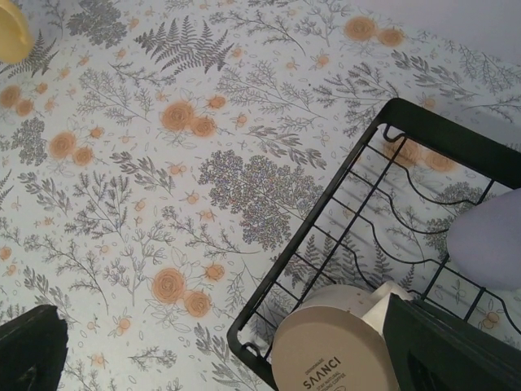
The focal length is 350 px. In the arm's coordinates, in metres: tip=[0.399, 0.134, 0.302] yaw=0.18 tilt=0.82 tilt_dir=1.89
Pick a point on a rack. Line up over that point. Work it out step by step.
Rack: pixel (390, 204)
Spot straight below the gripper: (277, 330)
Offset right in the image ~ 0.123 m
Offset up in the image ~ 0.122 m
Image right, in the arm's axes = (cos(yaw), sin(yaw)) = (cos(0.18), sin(0.18)) = (0.984, 0.179)
Image up, in the arm's axes = (-sin(yaw), cos(yaw)) = (-0.179, 0.984)
Move = offset right * image right + offset up * image up = 0.123 * (0.984, 0.179) + 0.122 * (-0.179, 0.984) = (0.099, 0.142) m
Target = tip + move = (0.399, 0.134) + (0.099, 0.142) = (0.498, 0.276) m
Length of the move = sqrt(0.099**2 + 0.142**2) = 0.173 m
Lined up before moving (within 0.02 m)? 0.173 >= 0.02, so no
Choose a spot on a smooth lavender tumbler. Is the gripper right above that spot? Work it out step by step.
Smooth lavender tumbler: pixel (507, 238)
Spot straight below the gripper: (277, 330)
Offset right in the image ~ 0.173 m
Offset up in the image ~ 0.060 m
Image right, in the arm's axes = (cos(yaw), sin(yaw)) = (cos(0.18), sin(0.18)) = (0.984, 0.179)
Image up, in the arm's axes = (-sin(yaw), cos(yaw)) = (-0.179, 0.984)
Move = offset right * image right + offset up * image up = 0.173 * (0.984, 0.179) + 0.060 * (-0.179, 0.984) = (0.159, 0.090) m
Target = tip + move = (0.399, 0.134) + (0.159, 0.090) = (0.558, 0.224) m
Length of the move = sqrt(0.159**2 + 0.090**2) = 0.183 m
Lined up (within 0.02 m)? 0.183 >= 0.02, so no
